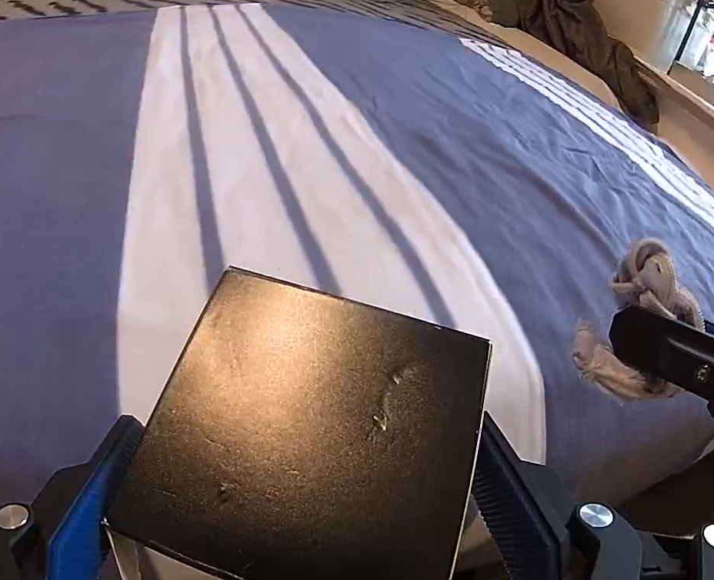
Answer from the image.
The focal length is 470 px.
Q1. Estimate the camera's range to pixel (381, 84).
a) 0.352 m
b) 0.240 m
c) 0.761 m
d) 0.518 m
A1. d

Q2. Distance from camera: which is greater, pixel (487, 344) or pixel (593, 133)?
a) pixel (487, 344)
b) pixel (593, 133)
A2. b

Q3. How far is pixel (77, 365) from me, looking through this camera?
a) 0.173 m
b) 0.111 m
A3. a

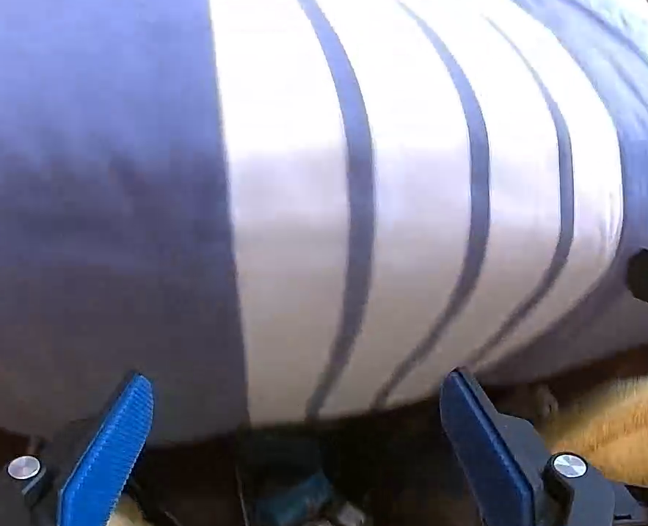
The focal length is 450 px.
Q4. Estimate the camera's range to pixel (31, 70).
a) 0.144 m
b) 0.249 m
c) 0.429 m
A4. a

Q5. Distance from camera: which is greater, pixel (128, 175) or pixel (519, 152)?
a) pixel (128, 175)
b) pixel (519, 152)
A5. b

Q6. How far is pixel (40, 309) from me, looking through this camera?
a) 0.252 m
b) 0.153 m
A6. b

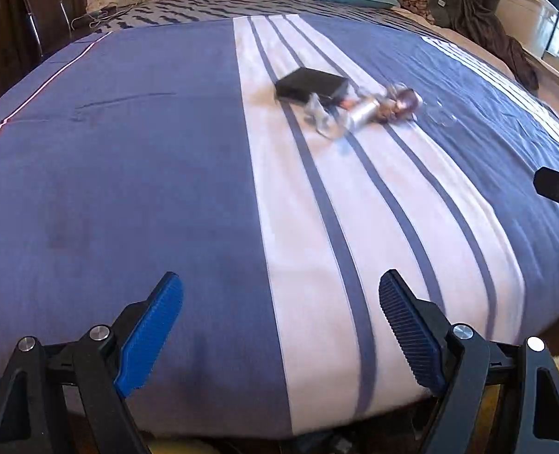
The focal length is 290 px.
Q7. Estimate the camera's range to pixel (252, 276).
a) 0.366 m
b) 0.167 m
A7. b

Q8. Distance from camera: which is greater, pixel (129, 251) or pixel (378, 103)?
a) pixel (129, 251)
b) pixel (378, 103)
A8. b

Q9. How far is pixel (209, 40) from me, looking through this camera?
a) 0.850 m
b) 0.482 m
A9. b

